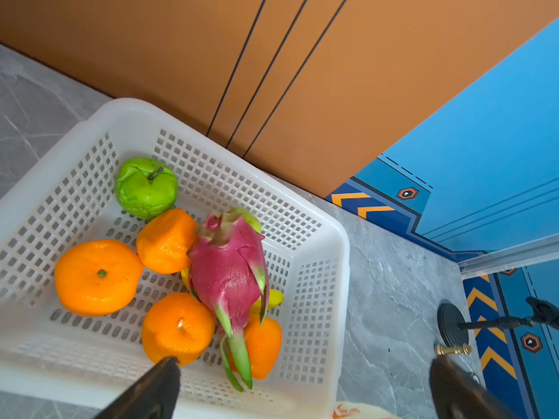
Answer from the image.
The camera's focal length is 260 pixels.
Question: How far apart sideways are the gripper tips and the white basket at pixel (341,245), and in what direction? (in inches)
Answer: 2.0in to the right

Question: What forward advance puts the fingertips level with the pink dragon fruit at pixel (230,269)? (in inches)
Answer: 6.2in

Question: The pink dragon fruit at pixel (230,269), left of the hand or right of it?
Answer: Left

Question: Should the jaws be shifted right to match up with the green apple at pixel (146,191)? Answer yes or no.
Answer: No

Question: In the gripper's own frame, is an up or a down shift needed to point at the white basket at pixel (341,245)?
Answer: Down

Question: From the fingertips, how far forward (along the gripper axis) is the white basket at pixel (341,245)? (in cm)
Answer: 28.4cm

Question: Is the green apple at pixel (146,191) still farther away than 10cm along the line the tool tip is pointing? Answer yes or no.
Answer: Yes

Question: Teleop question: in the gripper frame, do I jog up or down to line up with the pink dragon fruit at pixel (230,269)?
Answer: Down

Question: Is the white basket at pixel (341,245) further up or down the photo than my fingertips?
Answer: Up

